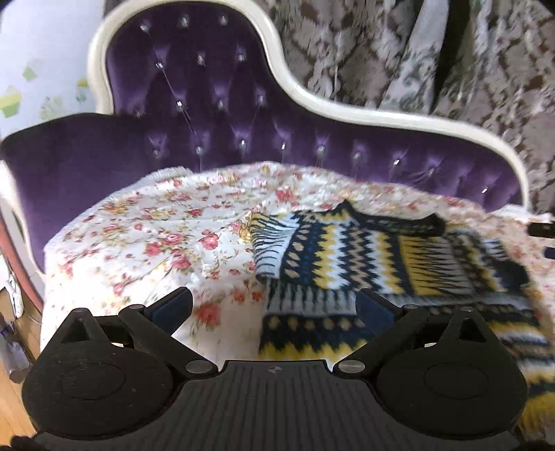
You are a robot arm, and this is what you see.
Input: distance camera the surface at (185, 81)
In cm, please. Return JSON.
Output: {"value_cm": 52}
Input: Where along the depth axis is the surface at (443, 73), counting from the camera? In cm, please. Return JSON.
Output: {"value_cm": 47}
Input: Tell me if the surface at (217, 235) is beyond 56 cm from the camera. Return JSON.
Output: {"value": false}
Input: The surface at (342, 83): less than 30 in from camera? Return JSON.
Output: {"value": true}
